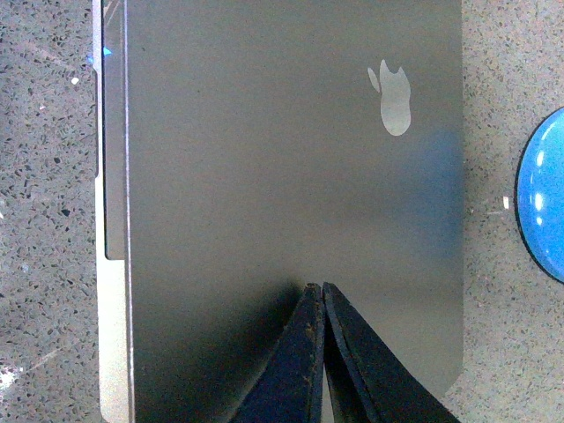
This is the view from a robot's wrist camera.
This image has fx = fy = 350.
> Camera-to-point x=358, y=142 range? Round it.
12 cm
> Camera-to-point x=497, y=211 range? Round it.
24 cm
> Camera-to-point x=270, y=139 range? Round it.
9 cm
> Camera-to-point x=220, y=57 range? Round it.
9 cm
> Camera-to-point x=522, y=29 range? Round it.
25 cm
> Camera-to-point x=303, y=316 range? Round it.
8 cm
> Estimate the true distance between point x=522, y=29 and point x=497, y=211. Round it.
13 cm
